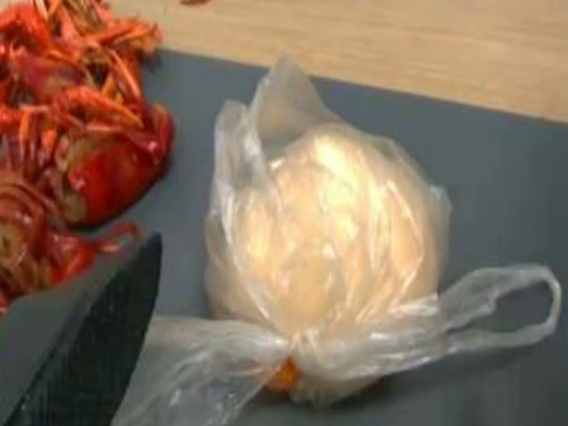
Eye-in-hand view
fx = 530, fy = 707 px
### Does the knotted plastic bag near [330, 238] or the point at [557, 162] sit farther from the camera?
the point at [557, 162]

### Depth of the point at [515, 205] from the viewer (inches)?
9.2 inches

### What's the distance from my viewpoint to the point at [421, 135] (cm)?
27.1 centimetres

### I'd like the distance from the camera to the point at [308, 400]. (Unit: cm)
17.8 centimetres

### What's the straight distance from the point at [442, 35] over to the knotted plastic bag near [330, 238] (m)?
0.229 metres

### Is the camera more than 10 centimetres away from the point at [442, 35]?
yes

